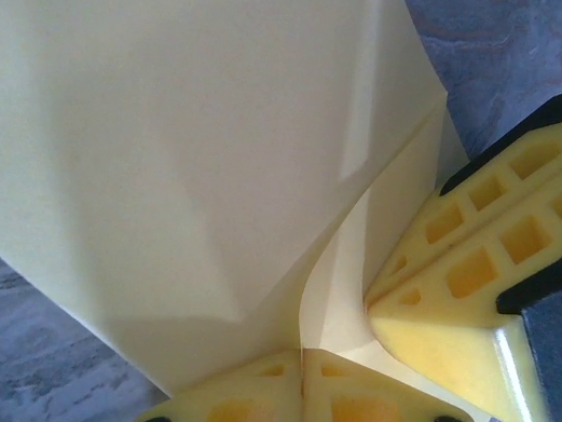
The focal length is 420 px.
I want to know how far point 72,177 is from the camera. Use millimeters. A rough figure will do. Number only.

66

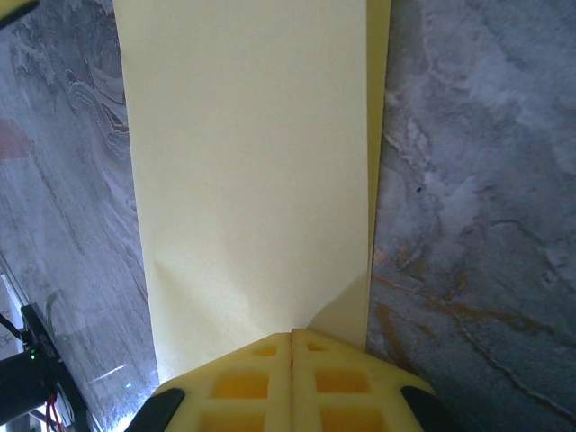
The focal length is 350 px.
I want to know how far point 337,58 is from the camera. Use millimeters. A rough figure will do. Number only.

68

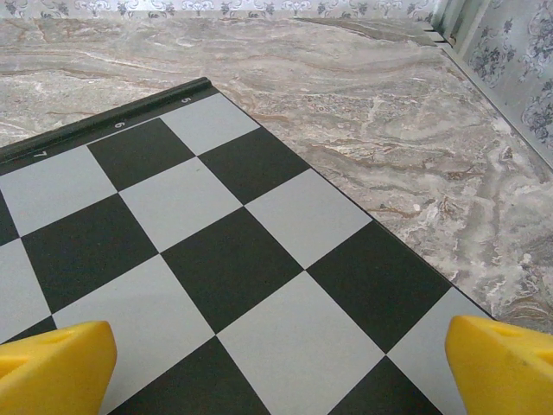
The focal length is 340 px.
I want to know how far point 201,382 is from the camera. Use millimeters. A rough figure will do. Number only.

116

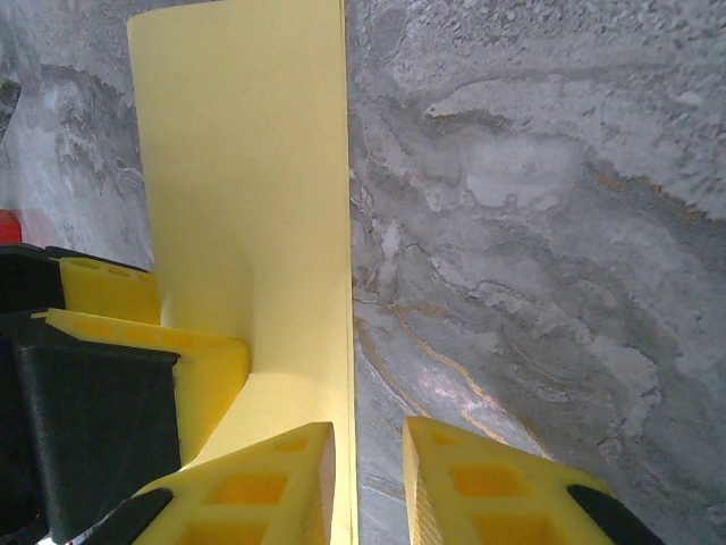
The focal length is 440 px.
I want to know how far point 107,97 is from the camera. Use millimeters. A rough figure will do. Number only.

244

